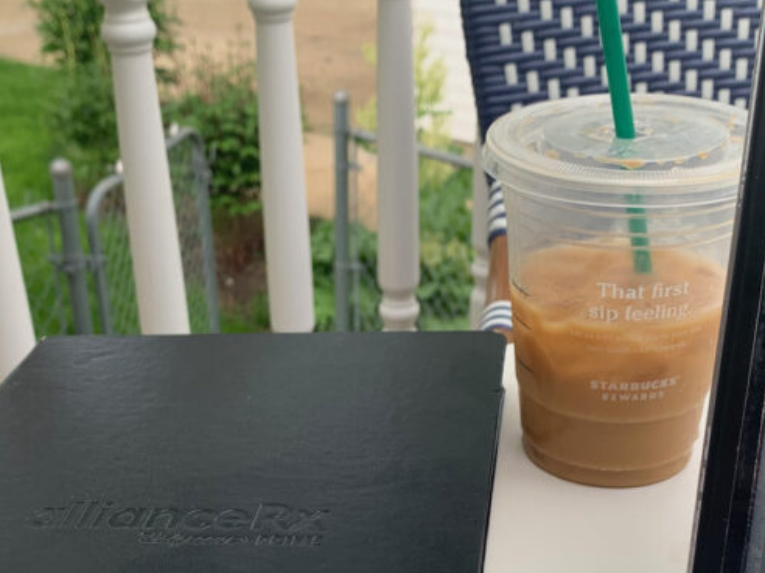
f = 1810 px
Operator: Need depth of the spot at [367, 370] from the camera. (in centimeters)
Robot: 69.1 cm
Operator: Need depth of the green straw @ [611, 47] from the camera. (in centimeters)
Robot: 64.2 cm
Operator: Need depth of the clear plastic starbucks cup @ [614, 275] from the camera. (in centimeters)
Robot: 65.3 cm
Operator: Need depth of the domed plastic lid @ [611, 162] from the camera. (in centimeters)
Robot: 64.4 cm
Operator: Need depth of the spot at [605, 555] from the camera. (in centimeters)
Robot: 63.8 cm
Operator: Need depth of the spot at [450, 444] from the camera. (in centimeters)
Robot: 64.2 cm
